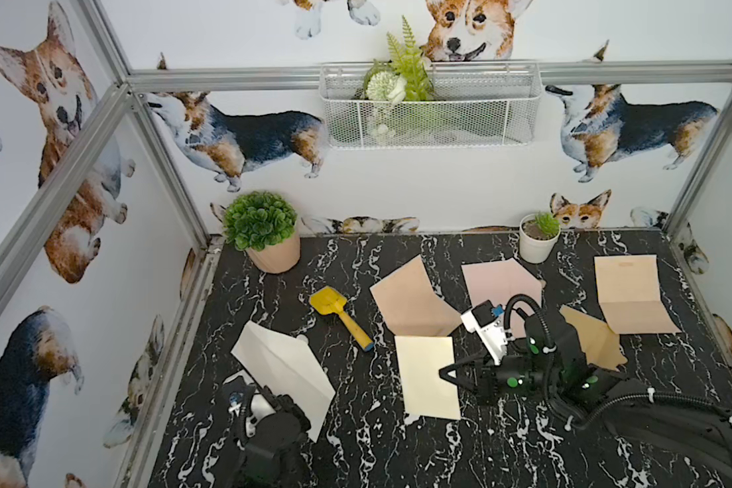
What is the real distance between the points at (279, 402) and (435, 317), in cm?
43.8
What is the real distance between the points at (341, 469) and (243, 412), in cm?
33.2
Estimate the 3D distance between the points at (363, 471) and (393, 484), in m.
0.058
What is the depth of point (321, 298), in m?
1.108
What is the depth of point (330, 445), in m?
0.902
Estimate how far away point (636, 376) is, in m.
0.991
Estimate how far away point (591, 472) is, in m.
0.870
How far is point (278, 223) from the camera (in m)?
1.050
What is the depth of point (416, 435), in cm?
91.2
